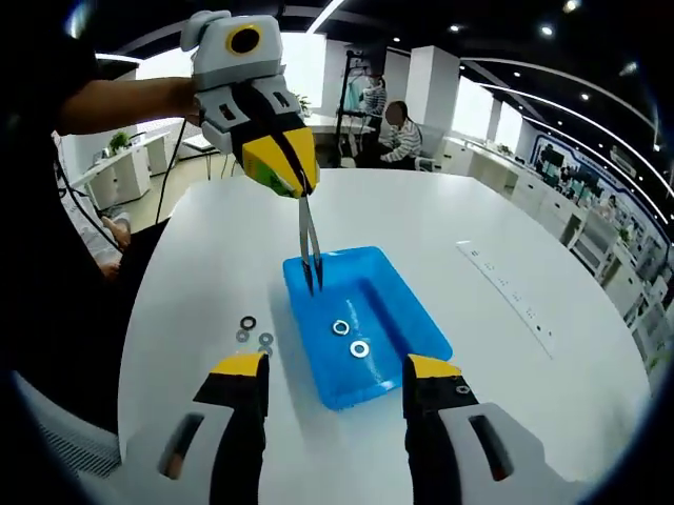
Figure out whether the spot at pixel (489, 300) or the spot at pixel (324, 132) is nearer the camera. spot at pixel (489, 300)
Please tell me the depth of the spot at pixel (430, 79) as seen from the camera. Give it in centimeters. 270
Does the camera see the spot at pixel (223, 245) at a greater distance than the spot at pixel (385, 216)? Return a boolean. false
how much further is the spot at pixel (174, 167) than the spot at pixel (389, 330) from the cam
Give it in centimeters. 279
